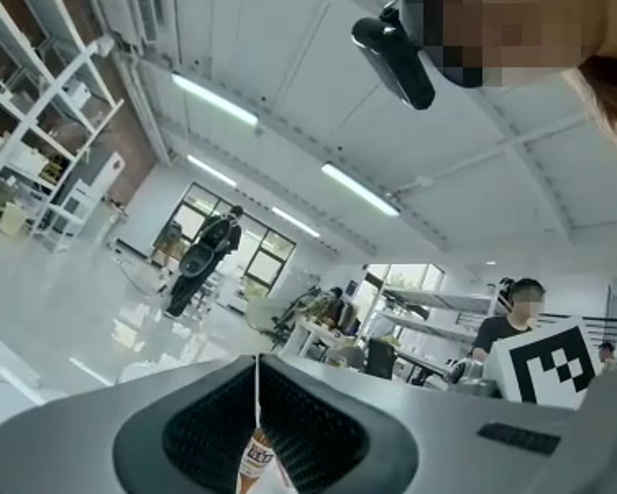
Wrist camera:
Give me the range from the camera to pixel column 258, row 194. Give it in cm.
about 534.7 centimeters
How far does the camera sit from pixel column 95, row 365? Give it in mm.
about 1091 millimeters
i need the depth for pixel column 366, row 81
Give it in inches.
about 82.9 inches
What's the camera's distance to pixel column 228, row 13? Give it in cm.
about 177.3 centimeters
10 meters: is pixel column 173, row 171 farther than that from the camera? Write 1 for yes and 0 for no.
0
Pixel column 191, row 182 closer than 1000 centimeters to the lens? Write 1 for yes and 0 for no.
1
